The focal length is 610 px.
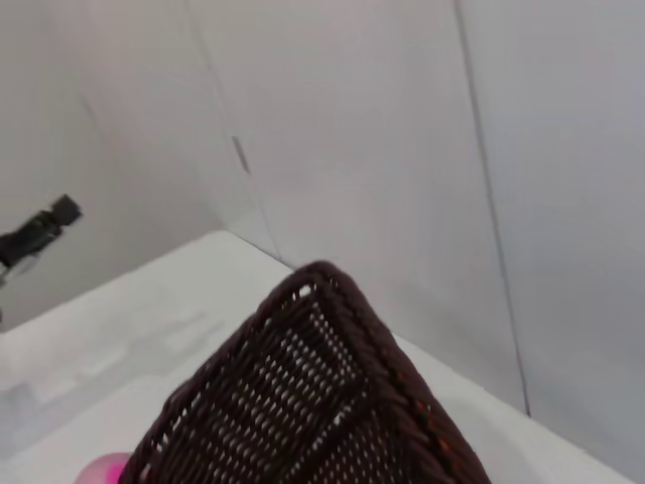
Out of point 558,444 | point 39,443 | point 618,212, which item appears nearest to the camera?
point 618,212

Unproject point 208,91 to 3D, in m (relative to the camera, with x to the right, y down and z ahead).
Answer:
(-0.144, -0.180, 0.726)

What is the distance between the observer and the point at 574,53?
30.4 centimetres

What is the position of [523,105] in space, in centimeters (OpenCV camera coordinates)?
(11.0, -7.8, 34.7)

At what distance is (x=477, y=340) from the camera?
51.5 cm

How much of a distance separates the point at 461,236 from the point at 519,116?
125mm

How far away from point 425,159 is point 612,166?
15.1 cm

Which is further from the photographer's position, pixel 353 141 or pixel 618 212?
pixel 353 141

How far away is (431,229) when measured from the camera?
19.11 inches

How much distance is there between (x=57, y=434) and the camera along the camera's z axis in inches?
26.37

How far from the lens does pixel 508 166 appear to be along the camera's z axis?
1.248ft

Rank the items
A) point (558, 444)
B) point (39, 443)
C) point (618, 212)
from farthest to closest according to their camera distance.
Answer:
1. point (39, 443)
2. point (558, 444)
3. point (618, 212)

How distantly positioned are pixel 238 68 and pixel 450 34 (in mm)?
315

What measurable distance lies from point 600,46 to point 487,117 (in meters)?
0.090

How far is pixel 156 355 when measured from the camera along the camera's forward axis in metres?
0.752

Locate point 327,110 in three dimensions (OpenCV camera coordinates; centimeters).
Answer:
(-0.2, -11.5, 52.8)

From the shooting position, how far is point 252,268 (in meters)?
0.875

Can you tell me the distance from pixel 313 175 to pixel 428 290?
0.168m

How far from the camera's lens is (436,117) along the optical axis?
0.412m

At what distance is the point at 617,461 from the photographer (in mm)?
438

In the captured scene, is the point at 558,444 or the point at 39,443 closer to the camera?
the point at 558,444

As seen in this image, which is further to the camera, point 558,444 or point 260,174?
point 260,174

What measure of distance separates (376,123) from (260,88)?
0.183 meters
